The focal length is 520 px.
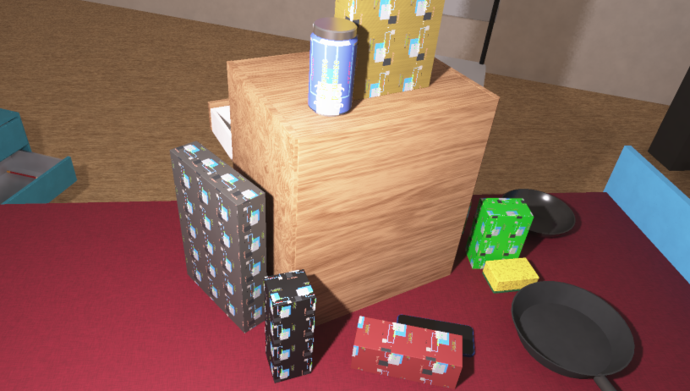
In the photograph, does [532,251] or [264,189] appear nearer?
[264,189]

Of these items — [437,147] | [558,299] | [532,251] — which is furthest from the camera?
[532,251]

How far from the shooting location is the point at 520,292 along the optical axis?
110.3 cm

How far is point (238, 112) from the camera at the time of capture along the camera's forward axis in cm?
97.9

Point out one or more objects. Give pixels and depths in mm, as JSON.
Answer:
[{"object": "jar", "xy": [332, 66], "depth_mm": 767}, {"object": "sponge", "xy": [509, 274], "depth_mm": 1150}, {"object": "bowl", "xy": [544, 212], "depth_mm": 1401}, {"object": "box", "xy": [407, 352], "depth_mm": 924}]

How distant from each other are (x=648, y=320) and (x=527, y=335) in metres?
0.298

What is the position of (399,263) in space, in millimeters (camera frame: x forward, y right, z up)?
(1065, 113, -141)

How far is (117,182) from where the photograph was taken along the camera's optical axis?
254.6 centimetres

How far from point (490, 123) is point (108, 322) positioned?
2.707 ft

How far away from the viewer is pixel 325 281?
3.207 ft

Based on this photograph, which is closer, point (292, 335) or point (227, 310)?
point (292, 335)

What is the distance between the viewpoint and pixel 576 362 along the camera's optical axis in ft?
3.329

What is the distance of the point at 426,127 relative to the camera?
878 millimetres

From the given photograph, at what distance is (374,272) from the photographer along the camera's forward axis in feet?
3.405

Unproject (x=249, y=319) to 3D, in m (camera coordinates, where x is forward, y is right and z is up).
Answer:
(1.002, -0.186, -0.240)

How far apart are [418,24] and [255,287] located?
550mm

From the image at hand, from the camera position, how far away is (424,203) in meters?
0.994

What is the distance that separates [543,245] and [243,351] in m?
0.786
